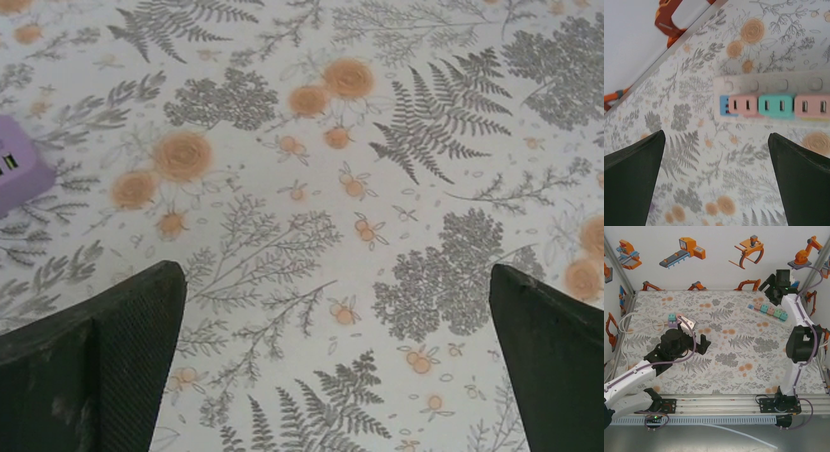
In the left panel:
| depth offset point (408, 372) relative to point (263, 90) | -2.7 inches |
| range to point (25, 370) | 3.1 inches |
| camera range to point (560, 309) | 3.9 inches |
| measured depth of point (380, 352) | 12.9 inches |
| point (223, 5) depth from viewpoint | 16.4 inches |
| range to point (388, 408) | 12.4 inches |
